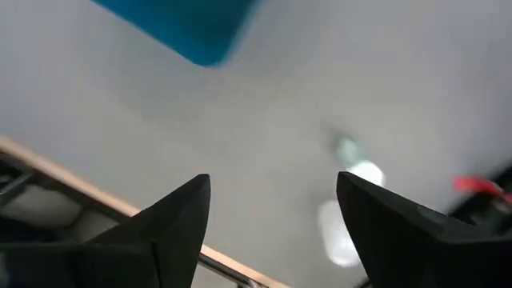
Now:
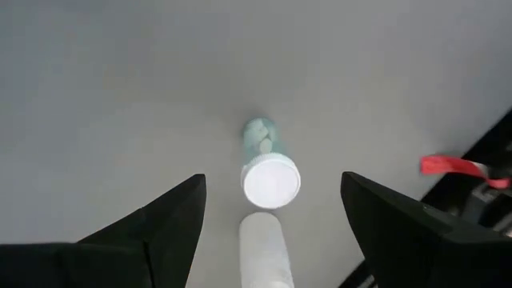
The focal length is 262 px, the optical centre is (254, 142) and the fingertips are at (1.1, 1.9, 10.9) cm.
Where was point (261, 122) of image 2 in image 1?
[349, 143]
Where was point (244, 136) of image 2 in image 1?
[337, 152]
